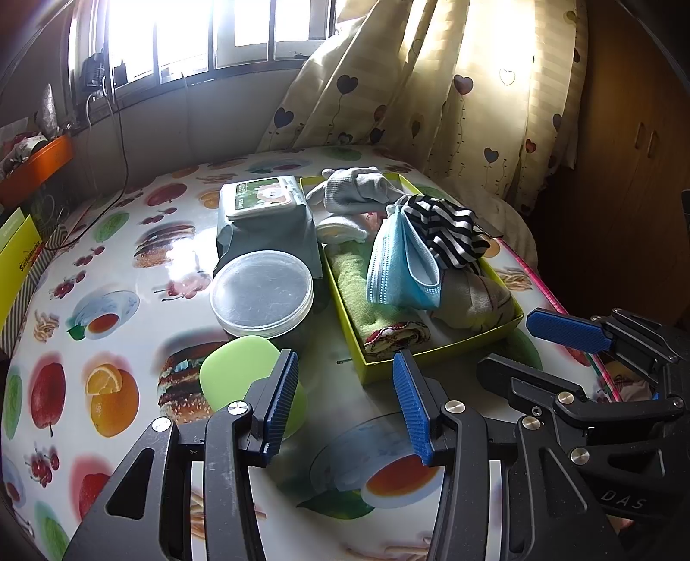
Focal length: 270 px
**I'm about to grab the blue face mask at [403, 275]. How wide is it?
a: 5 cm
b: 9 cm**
a

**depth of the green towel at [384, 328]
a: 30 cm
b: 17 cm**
b

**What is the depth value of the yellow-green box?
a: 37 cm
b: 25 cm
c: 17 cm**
c

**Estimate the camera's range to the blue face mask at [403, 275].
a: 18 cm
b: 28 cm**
a

